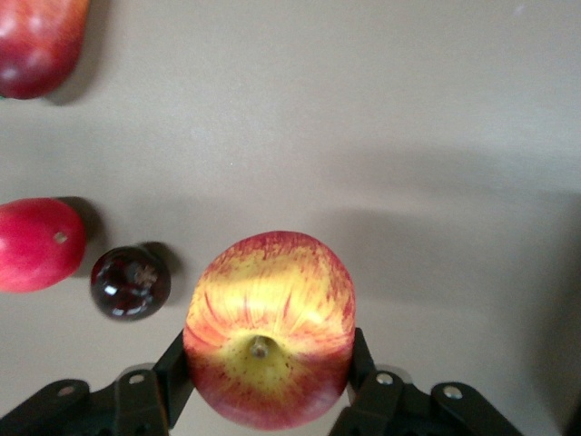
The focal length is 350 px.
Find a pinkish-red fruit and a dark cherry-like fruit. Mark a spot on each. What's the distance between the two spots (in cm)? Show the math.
Pinkish-red fruit: at (38, 243), depth ≈ 25.6 cm
Dark cherry-like fruit: at (130, 282), depth ≈ 26.4 cm
Difference across the image ≈ 7.1 cm
Depth difference = 26.4 - 25.6 = 0.8 cm
Distance = √(difference across the image² + depth difference²) = √(7.1² + 0.8²) = 7.1 cm
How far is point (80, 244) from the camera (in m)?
0.29
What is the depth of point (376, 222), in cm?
28.3
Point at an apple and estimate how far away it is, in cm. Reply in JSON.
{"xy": [270, 327], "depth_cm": 12.4}
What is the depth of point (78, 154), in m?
0.30
